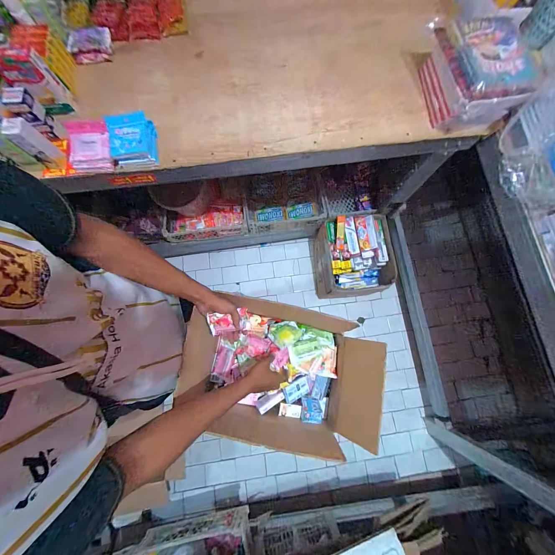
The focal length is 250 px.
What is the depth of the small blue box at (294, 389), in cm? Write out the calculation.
Edge pixels: (284, 396), (309, 380)
Actual size ~ 9.2 cm
Size in the image = sqrt((309 - 284)**2 + (396 - 380)**2) = 30 px
Distance from the camera = focal length * actual size / size in the image = 250 * 9.2 / 30 = 76.7 cm
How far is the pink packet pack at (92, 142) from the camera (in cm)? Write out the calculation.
Edge pixels: (89, 120), (89, 172)
Actual size ~ 13.4 cm
Size in the image = 172 - 120 = 52 px
Distance from the camera = focal length * actual size / size in the image = 250 * 13.4 / 52 = 64.4 cm
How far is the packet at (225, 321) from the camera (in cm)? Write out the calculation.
Edge pixels: (207, 324), (248, 316)
Actual size ~ 10.3 cm
Size in the image = sqrt((248 - 207)**2 + (324 - 316)**2) = 42 px
Distance from the camera = focal length * actual size / size in the image = 250 * 10.3 / 42 = 61.3 cm
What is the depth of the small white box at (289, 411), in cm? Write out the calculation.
Edge pixels: (279, 409), (301, 412)
Actual size ~ 6.6 cm
Size in the image = sqrt((301 - 279)**2 + (412 - 409)**2) = 22 px
Distance from the camera = focal length * actual size / size in the image = 250 * 6.6 / 22 = 75.0 cm
